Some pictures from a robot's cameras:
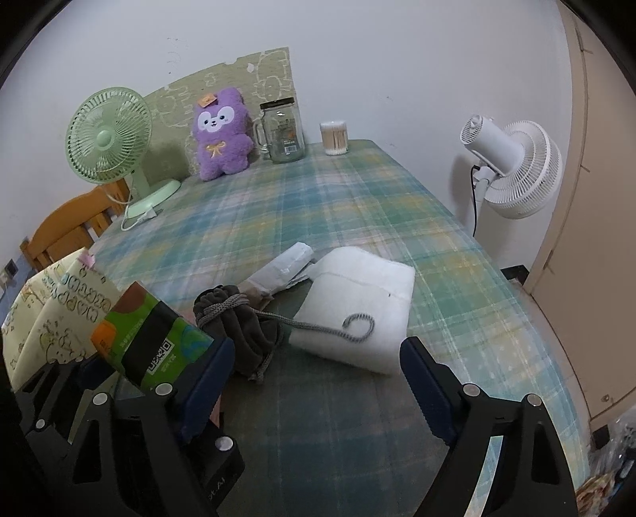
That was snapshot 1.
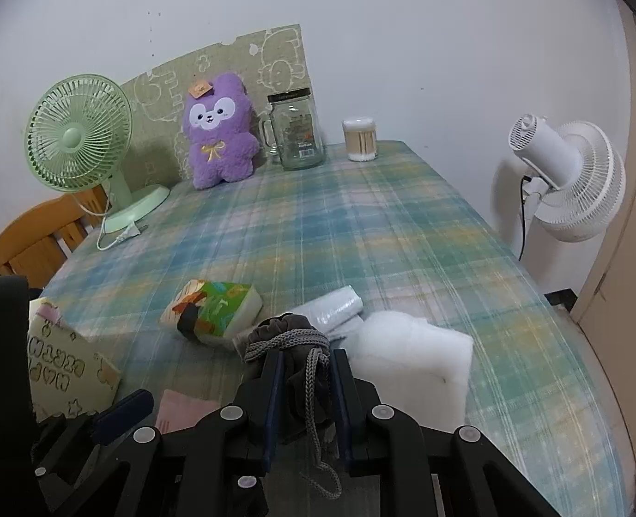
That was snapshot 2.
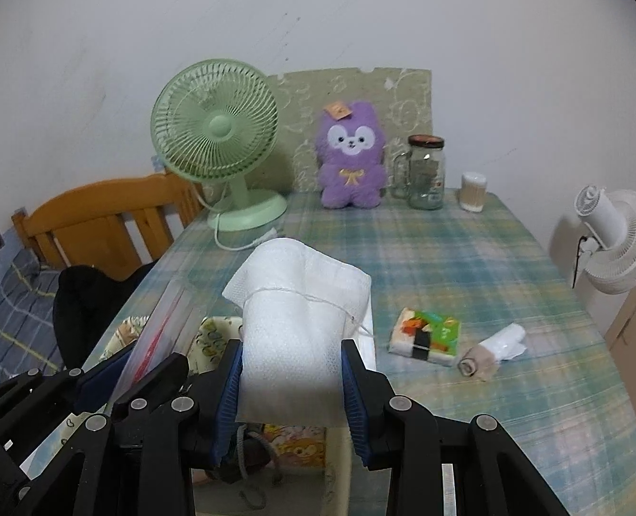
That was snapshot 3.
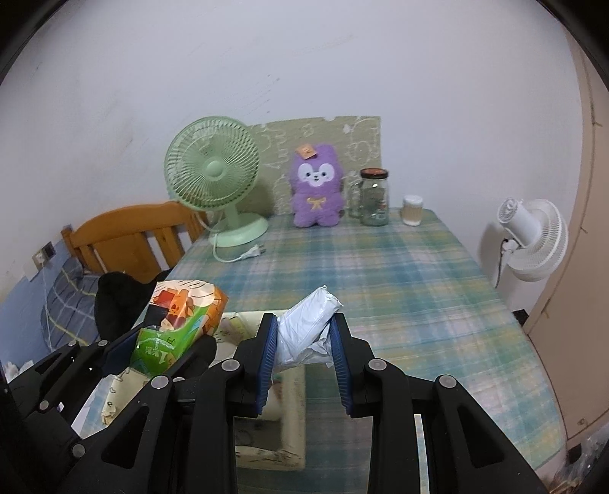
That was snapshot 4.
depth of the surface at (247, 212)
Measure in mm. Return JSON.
{"result_mm": 716}
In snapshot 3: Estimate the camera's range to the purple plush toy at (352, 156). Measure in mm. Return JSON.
{"result_mm": 534}
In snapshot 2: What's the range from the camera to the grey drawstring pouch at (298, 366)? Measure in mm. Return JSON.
{"result_mm": 116}
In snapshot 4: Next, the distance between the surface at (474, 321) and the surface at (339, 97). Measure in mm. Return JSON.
{"result_mm": 601}
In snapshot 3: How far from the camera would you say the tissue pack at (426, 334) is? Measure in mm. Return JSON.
{"result_mm": 277}
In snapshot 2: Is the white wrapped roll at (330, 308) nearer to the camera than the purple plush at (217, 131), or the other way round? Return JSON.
{"result": "white wrapped roll"}
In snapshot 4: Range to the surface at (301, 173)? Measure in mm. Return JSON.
{"result_mm": 569}
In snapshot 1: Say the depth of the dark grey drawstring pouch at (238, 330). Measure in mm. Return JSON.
{"result_mm": 143}
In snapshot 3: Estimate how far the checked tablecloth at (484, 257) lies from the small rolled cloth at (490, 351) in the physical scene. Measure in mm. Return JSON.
{"result_mm": 206}
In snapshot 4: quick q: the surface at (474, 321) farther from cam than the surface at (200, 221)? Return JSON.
{"result": false}
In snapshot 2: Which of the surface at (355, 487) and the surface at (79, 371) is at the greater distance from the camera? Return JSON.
{"result": "surface at (79, 371)"}
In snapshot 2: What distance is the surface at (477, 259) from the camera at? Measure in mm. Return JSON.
{"result_mm": 233}
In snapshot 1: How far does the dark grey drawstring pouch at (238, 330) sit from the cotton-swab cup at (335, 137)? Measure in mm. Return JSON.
{"result_mm": 452}
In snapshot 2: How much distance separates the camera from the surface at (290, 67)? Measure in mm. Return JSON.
{"result_mm": 469}
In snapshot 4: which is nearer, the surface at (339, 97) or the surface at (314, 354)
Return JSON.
{"result": "surface at (314, 354)"}
